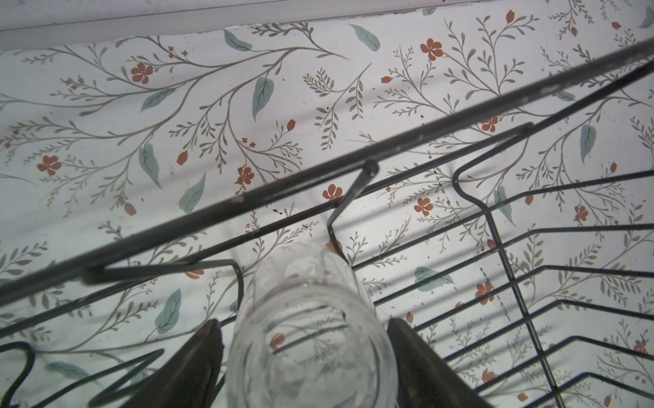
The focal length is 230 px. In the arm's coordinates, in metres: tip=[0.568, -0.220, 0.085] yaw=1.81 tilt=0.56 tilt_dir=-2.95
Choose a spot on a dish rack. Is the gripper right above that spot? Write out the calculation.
Dish rack: pixel (87, 267)
Where the gripper would land: (302, 283)
Error right in the picture ~ -0.057 m
Error up in the picture ~ 0.032 m
Picture right, in the arm's axes = (cos(yaw), sin(yaw)) = (cos(1.81), sin(1.81)) = (-0.237, 0.972)
Picture up, in the arm's axes = (-sin(yaw), cos(yaw)) = (-0.972, -0.237)
Move = error right * picture right + error up * picture up = -0.057 * (-0.237, 0.972) + 0.032 * (-0.972, -0.237) = (-0.018, -0.063) m
Goal = tip + move = (0.568, -0.220) + (-0.018, -0.063) = (0.550, -0.283) m
Length of the move = sqrt((-0.018)**2 + (-0.063)**2) = 0.066 m
Lined up (within 0.02 m)? 0.066 >= 0.02, so no
